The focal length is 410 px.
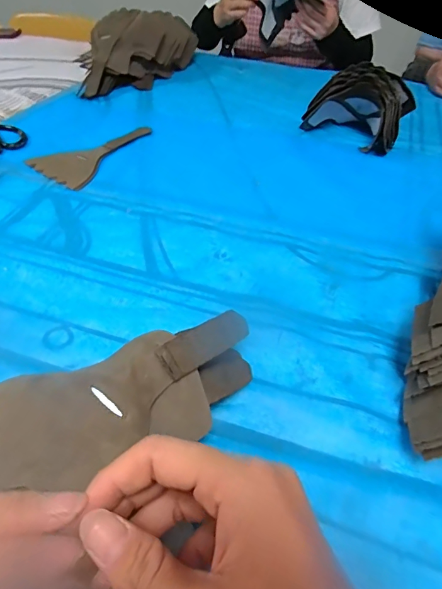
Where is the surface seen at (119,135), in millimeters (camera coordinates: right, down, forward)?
(-172, -270, 693)

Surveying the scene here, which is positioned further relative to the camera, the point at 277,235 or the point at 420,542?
the point at 277,235

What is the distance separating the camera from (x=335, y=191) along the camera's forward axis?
1.935 ft

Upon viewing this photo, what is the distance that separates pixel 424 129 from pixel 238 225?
452 mm

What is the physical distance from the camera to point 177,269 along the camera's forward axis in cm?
46.6

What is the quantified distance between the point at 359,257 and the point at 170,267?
22.1cm

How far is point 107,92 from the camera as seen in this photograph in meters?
0.83

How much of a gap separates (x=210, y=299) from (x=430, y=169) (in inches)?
17.65

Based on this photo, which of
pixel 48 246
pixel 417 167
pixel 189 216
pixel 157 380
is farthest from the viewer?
pixel 417 167

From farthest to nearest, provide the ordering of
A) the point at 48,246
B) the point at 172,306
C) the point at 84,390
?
the point at 48,246 > the point at 172,306 > the point at 84,390

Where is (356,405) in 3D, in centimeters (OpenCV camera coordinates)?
(11.5, 9.4, 34.6)

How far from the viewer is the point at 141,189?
57.6 cm

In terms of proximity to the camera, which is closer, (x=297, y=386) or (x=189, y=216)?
(x=297, y=386)

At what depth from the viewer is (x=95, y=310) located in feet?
1.36

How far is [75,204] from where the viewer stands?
54.6cm

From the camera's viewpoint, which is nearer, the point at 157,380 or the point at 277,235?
the point at 157,380

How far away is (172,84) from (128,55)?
10.4 cm

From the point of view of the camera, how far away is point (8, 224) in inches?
20.23

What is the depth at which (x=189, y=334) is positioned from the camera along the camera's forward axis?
293 millimetres

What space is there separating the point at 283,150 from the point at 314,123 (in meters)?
0.11

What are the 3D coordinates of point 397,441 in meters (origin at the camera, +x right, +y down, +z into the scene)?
(0.140, 0.116, 0.323)

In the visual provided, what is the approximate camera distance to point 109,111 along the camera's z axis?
77.6cm

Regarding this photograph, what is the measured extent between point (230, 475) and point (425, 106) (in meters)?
0.88
